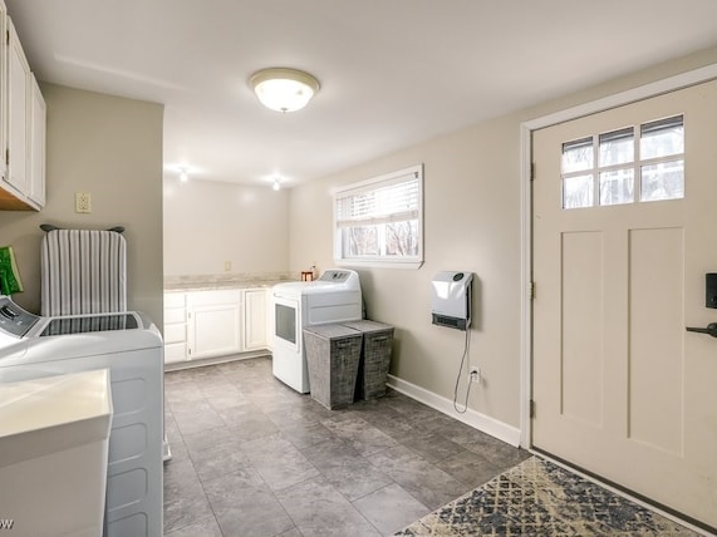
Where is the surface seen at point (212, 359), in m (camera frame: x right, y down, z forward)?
(-1.70, 1.06, 4.36)

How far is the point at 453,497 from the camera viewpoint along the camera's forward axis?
2.02 m

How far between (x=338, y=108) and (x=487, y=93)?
92 centimetres

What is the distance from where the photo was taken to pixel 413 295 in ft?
11.1

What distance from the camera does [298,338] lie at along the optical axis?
11.3 feet

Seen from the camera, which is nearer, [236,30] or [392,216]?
[236,30]

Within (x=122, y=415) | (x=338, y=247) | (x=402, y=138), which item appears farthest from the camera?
(x=338, y=247)

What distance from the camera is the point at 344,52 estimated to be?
1791 mm

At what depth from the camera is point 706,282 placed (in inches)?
71.3

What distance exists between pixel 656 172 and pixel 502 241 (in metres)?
0.90

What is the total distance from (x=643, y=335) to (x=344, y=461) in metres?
1.80

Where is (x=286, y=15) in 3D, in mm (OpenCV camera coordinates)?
(-287, -1010, 1510)

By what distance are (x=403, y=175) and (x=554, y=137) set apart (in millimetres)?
1329

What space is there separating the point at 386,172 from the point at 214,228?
2.40 metres

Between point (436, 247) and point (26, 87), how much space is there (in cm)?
266

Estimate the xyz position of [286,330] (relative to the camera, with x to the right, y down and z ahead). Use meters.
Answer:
(-0.70, 0.60, 3.68)

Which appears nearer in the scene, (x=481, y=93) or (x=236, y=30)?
(x=236, y=30)

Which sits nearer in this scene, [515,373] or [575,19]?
[575,19]

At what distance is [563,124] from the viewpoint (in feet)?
7.60

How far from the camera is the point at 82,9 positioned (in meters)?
1.43

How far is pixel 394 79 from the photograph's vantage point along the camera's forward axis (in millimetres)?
2090

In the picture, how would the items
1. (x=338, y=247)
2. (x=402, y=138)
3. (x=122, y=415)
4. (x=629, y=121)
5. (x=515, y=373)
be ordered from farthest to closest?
(x=338, y=247), (x=402, y=138), (x=515, y=373), (x=629, y=121), (x=122, y=415)

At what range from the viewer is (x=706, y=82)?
1810mm
